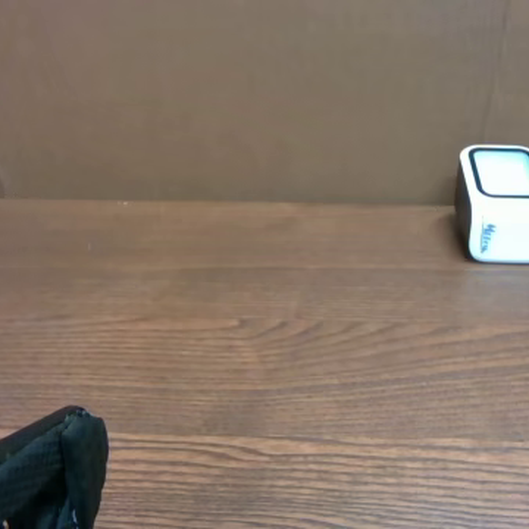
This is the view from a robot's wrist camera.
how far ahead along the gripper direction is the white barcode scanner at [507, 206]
The fingertips would come level with the white barcode scanner at [507, 206] after a forward move of 0.379 m.
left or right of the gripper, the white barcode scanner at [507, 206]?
To center on the white barcode scanner at [507, 206], the arm must translate right.
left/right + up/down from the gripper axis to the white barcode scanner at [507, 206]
To line the gripper up with the white barcode scanner at [507, 206] in its own frame, it should move 0.181 m right and 0.083 m down.
